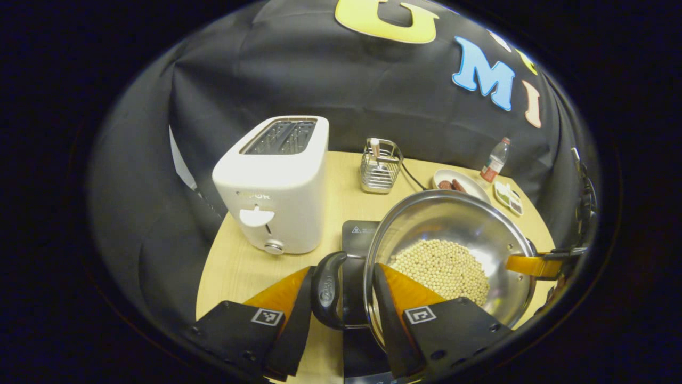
Input: What's the additional depth of the point at (407, 89) compared with the point at (372, 142)? I need it in millimetres. Format: JSON
Output: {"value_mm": 108}
Input: Compared with the point at (357, 164), is the point at (248, 222) farther from the camera? Format: JSON
Output: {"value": false}
